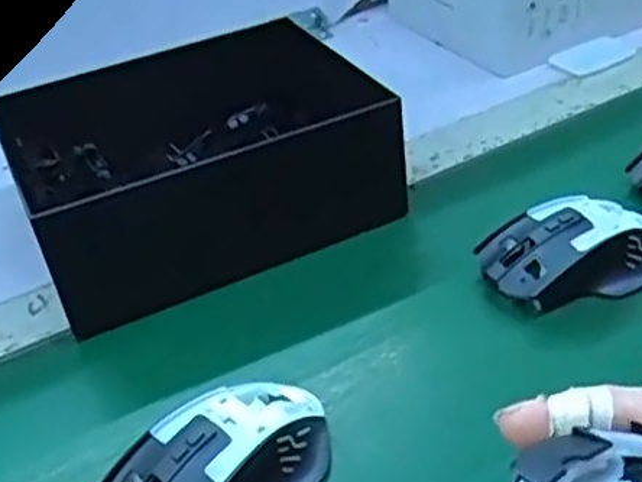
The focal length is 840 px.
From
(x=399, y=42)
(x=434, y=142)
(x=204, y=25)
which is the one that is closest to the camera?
(x=434, y=142)

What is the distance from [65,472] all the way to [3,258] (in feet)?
0.67

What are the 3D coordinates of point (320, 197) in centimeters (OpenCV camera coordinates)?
(0.0, -2.6, 50.0)

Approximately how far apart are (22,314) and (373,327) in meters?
0.22

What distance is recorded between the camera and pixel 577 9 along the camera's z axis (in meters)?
0.72

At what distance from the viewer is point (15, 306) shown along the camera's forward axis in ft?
1.76

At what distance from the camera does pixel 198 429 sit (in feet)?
1.26

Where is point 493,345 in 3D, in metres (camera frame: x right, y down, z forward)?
(0.095, 0.057, 0.457)

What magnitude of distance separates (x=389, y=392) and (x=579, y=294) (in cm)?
12.8

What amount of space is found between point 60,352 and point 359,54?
1.450 feet

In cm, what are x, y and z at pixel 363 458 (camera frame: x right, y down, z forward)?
(2.1, 10.5, 40.7)

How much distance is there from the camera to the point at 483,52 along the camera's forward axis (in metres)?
0.74

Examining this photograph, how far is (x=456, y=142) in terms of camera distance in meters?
0.64

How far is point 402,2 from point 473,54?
10.9 centimetres

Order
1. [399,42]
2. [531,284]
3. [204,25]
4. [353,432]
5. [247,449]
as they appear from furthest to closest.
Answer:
[204,25], [399,42], [531,284], [353,432], [247,449]

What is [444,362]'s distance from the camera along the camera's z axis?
0.45 metres

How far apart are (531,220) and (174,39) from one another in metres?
0.56

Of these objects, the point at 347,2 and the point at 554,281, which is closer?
the point at 554,281

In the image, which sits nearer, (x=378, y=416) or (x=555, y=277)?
(x=378, y=416)

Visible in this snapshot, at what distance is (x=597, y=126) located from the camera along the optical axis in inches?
26.04

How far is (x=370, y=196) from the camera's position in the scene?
52.1 cm

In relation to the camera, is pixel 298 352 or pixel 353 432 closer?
pixel 353 432

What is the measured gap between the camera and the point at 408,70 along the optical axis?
780 mm
